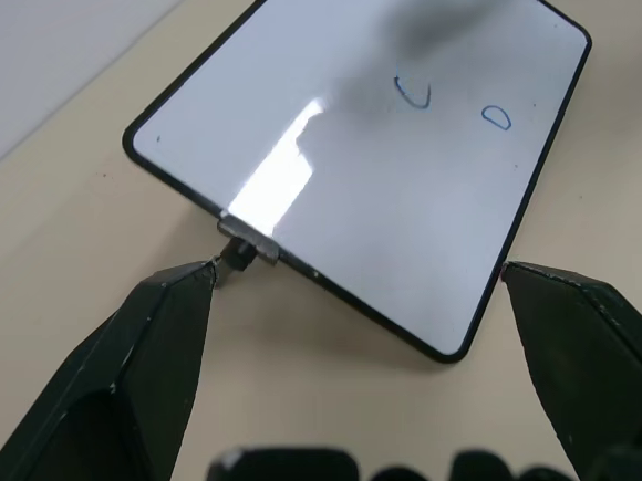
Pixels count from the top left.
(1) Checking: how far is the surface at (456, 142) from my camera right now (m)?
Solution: 0.233 meters.
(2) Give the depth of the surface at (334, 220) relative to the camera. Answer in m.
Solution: 0.197 meters.
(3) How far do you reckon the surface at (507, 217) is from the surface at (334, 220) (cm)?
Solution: 9.6 centimeters.
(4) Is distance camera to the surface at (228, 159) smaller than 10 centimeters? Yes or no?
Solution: No.
